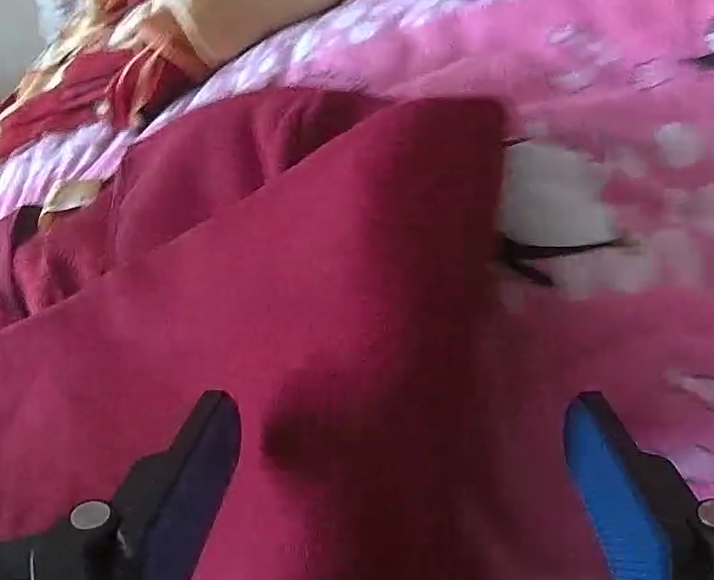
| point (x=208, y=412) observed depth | 11 centimeters. |
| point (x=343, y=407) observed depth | 12 centimeters. |
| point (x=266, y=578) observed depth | 11 centimeters. |
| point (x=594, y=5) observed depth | 17 centimeters. |
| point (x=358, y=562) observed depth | 11 centimeters. |
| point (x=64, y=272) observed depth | 23 centimeters. |
